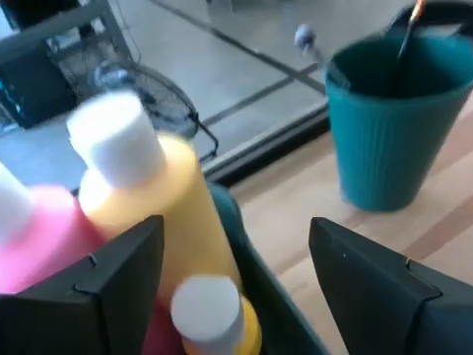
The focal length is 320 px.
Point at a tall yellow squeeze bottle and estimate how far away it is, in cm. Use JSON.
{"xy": [142, 178], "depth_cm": 11.2}
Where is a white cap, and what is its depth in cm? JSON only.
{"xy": [115, 144], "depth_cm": 10.0}
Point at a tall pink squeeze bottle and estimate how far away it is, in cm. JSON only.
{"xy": [24, 231], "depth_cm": 10.8}
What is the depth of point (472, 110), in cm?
28.7
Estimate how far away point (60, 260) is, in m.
0.11
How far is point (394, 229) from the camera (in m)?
0.23
